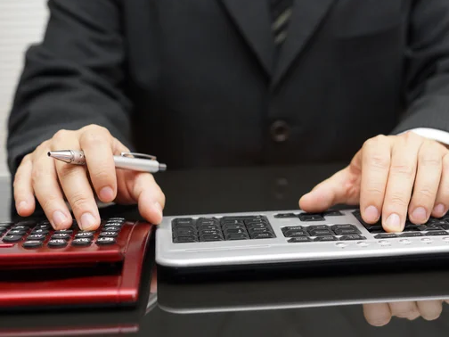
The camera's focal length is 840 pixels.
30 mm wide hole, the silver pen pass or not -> yes
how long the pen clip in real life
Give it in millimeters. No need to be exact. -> 37 mm
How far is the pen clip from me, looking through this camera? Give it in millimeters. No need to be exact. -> 896 mm
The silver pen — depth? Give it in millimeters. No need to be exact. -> 853 mm
